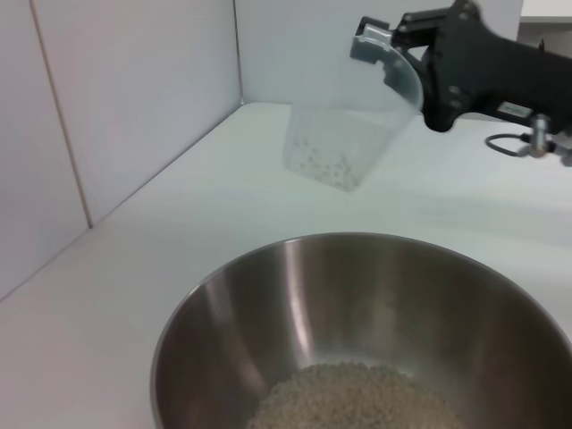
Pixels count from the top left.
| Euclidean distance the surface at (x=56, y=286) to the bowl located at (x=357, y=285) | 10.9 inches |
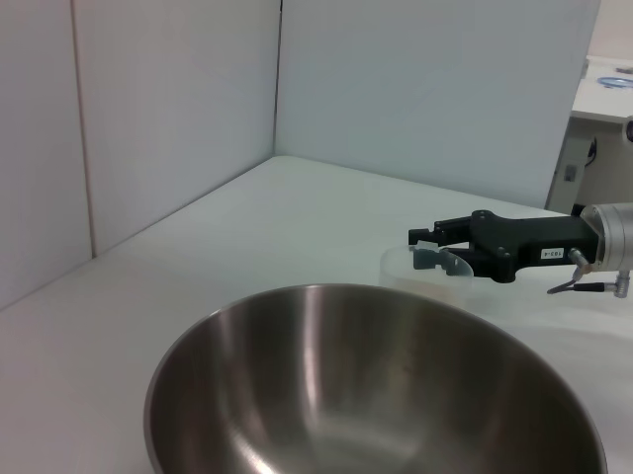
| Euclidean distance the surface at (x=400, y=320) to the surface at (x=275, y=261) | 8.9 inches |
